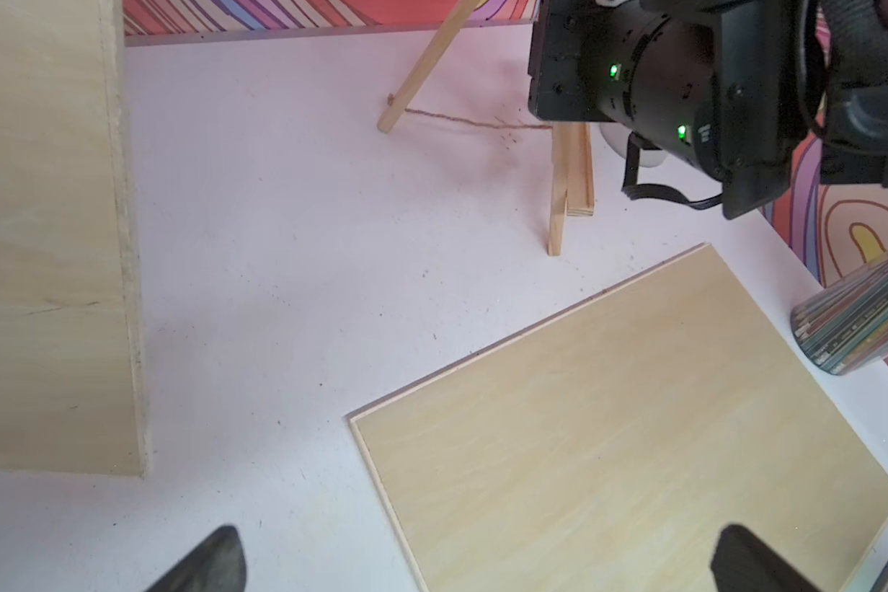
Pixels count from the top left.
I want to know the distance between the gripper fingertips and the easel near (570, 190). Round it.
Answer: 37 centimeters
How much reach is still needed along the approach axis to get level with the board near (565, 464)? Round it.
Answer: 21 centimeters
Which way is the board near (565, 464), left or right of the gripper jaws?
Answer: right
